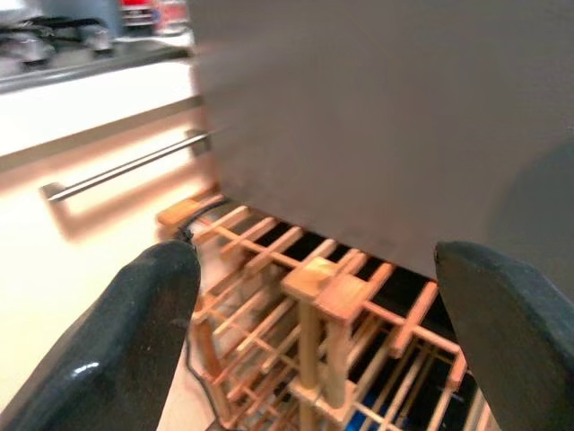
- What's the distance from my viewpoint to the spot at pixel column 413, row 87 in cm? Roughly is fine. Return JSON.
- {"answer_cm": 28}
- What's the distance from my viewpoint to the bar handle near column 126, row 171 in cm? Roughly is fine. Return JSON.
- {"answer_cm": 41}
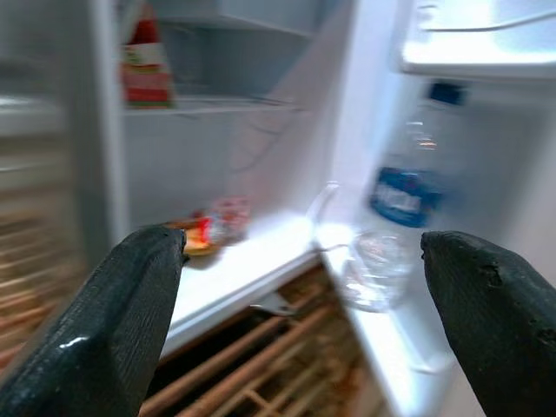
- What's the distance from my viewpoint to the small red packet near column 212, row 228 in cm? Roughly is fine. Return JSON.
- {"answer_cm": 47}
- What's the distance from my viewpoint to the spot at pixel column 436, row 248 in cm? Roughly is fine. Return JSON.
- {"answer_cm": 9}
